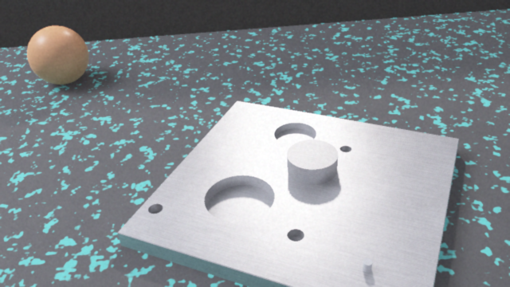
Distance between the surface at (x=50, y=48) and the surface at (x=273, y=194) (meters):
0.318
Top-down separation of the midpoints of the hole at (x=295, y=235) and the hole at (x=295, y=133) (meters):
0.125
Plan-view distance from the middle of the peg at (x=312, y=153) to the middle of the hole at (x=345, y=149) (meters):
0.040
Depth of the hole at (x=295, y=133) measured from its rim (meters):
0.007
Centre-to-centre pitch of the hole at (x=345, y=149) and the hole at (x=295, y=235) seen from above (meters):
0.109
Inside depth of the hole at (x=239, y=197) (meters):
0.010
